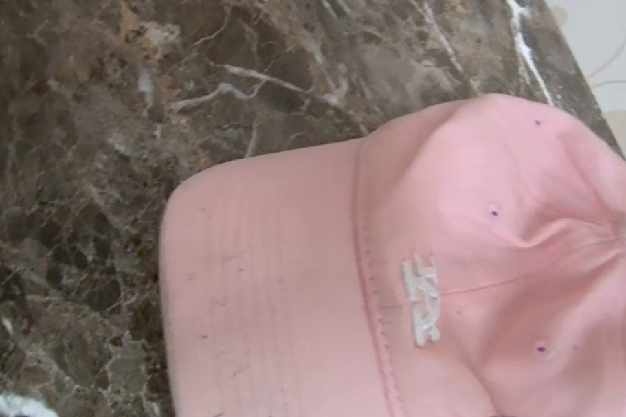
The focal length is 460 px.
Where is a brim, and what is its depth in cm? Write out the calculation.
Pixel: (278, 387)
Endpoints: (166, 342), (365, 308)
Apparent size = √((365 − 166)² + (342 − 308)²) = 202 px
Physical size ≈ 7.1 cm
Depth = focal length × physical size ÷ apparent size = 460 × 7.1 ÷ 202 = 16.2 cm
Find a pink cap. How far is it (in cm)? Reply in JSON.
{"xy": [438, 275], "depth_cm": 18.2}
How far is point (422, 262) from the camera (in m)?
0.18
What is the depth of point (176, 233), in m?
0.17
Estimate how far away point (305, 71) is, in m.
0.24
